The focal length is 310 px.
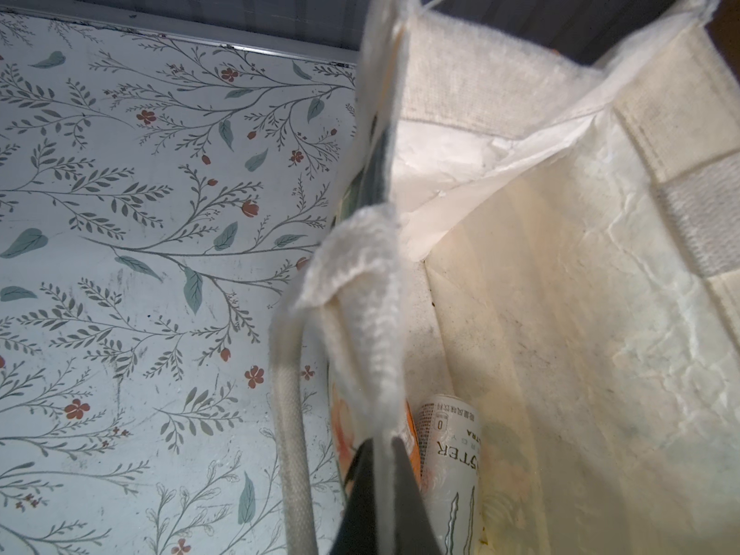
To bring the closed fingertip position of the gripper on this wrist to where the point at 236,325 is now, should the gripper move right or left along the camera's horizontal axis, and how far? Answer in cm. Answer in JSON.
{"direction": "left", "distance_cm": 12.4}

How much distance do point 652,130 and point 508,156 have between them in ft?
0.162

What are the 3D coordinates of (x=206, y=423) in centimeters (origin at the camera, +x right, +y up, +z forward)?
(-13.6, -11.4, 26.5)

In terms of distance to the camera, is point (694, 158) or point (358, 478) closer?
point (358, 478)

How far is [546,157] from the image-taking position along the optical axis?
13.8 cm

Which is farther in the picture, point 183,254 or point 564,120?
point 183,254

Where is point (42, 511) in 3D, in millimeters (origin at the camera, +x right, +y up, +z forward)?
(-234, -156, 232)

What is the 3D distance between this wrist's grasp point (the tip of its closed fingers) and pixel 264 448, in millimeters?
217

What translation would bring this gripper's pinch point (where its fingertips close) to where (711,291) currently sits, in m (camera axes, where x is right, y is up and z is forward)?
(0.124, 0.046, 0.016)

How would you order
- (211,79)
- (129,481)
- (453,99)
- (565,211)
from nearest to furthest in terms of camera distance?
(453,99), (565,211), (129,481), (211,79)

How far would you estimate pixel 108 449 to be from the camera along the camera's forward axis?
0.811 ft

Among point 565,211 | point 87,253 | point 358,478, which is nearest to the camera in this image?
point 358,478

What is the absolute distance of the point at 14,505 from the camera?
229mm

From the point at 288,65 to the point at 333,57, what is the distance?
0.061 metres

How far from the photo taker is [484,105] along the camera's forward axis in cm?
10.2

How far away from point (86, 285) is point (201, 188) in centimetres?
11.9

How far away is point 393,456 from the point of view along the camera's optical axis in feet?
0.254

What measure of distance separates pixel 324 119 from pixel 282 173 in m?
0.081

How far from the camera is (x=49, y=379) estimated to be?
24.9cm

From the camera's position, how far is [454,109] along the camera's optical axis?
101mm

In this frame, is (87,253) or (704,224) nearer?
(704,224)

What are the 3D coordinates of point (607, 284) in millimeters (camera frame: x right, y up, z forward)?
(111, -3, 140)

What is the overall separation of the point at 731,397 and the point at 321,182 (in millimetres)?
326

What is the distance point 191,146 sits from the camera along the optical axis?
1.032 feet

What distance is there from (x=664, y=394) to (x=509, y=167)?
11.7 cm

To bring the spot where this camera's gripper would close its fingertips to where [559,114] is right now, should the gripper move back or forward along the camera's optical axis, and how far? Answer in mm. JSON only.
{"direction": "forward", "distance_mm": 19}

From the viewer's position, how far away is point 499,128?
0.368 feet
